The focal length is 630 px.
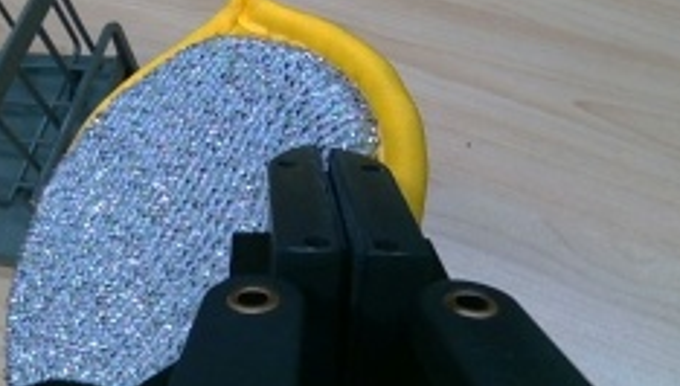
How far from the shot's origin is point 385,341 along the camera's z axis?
0.081 m

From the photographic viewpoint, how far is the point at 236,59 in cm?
14.8

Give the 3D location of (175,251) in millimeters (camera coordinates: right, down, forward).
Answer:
(-35, 12, 132)

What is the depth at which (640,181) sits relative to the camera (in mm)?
269

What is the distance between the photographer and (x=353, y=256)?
82mm

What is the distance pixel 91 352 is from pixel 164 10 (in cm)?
25.5

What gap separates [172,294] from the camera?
126 mm

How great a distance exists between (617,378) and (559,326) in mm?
25

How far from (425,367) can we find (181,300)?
0.220 ft

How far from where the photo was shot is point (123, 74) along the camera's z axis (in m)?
0.274

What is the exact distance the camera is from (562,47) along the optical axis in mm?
306

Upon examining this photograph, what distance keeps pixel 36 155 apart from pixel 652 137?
0.854 feet

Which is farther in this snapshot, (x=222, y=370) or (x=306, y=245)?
(x=306, y=245)

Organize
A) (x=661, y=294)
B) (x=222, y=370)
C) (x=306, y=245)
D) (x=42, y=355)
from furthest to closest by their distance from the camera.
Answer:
(x=661, y=294), (x=42, y=355), (x=306, y=245), (x=222, y=370)

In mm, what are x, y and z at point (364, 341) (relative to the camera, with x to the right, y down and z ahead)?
(3, 19, 80)

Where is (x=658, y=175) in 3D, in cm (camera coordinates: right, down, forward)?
(12.7, -0.7, 26.9)

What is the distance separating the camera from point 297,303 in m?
0.072

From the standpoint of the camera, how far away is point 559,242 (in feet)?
0.844

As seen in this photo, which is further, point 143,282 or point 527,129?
point 527,129

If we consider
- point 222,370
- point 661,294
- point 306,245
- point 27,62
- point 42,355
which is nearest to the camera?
point 222,370

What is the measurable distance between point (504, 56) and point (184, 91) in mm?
197

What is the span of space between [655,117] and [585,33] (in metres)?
0.054

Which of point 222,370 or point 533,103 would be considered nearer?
point 222,370
